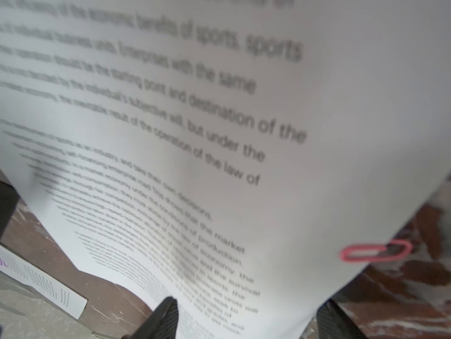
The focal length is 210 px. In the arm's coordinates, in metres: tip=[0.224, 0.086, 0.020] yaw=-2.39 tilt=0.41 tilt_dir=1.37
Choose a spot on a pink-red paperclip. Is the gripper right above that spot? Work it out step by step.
Pink-red paperclip: pixel (376, 251)
Going straight down, the gripper lands at: (256, 277)
Error right in the picture ≈ 0.039 m
Error up in the picture ≈ 0.043 m
Picture right, in the arm's axes = (cos(yaw), sin(yaw)) = (cos(-2.39), sin(-2.39)) = (-0.731, -0.683)
Picture up, in the arm's axes = (-sin(yaw), cos(yaw)) = (0.683, -0.731)
Move = error right · picture right + error up · picture up = 0.039 · (-0.731, -0.683) + 0.043 · (0.683, -0.731) = (0.001, -0.058) m
New position = tip + move = (0.224, 0.086) + (0.001, -0.058) = (0.225, 0.028) m
Distance to move = √(0.001² + (-0.058)²) = 0.058 m
Lined up (within 0.02 m)? 0.058 ≥ 0.02, so no
